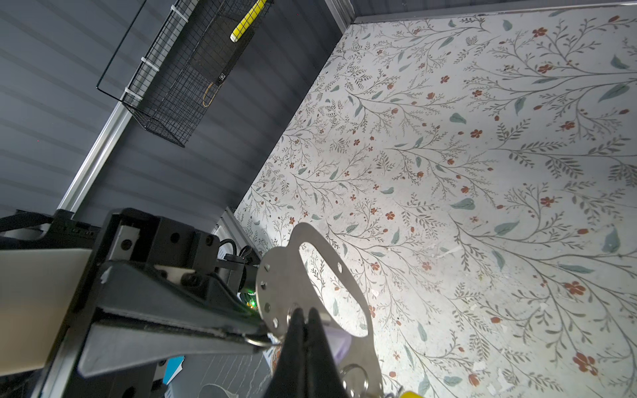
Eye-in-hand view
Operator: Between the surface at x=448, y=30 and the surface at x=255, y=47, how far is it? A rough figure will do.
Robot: 491 mm
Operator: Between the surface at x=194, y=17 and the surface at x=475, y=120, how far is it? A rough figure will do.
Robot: 642 mm
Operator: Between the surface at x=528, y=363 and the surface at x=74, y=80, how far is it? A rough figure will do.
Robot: 884 mm
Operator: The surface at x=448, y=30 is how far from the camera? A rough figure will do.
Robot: 498 mm
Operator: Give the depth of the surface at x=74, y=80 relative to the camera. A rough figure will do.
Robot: 462 mm
